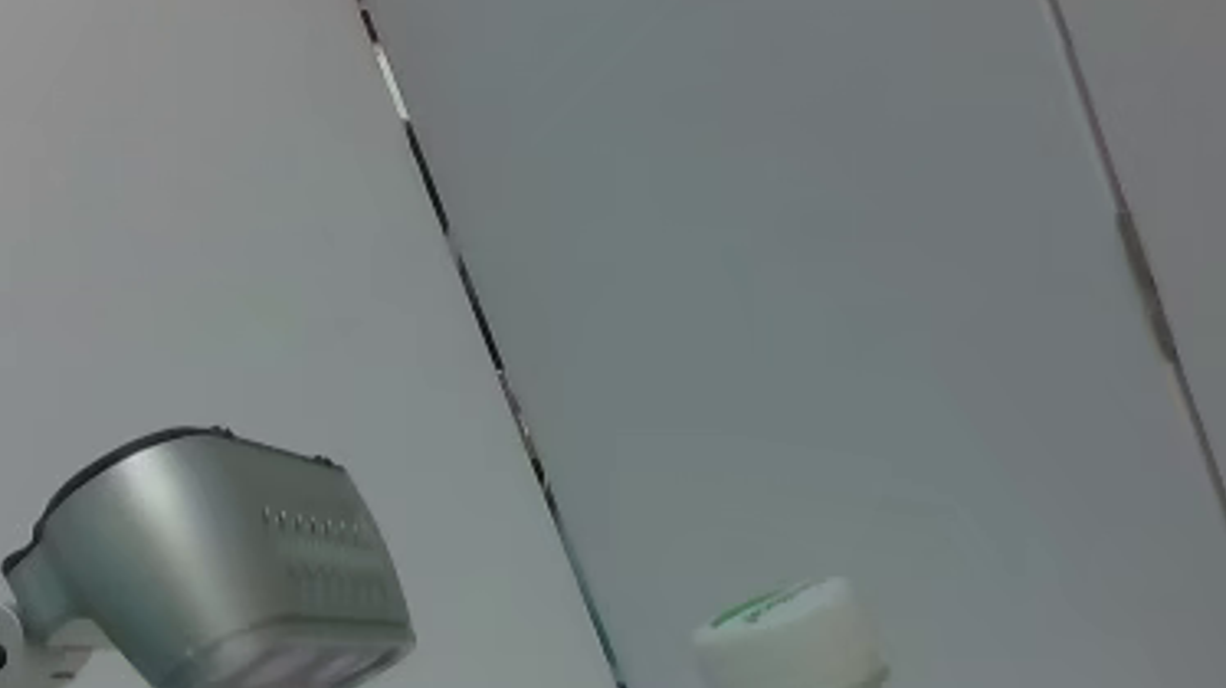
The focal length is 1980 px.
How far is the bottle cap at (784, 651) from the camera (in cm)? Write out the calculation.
Actual size ≈ 3.1 cm
Opposite edges: (705, 683), (864, 620)
Size in pixels = √((864 − 705)² + (683 − 620)²) = 171 px
Distance from the camera = focal length × actual size ÷ size in pixels = 1980 × 3.1 ÷ 171 = 35.9 cm
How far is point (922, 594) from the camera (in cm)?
74.7
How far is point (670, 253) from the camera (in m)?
0.80
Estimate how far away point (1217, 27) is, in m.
0.55
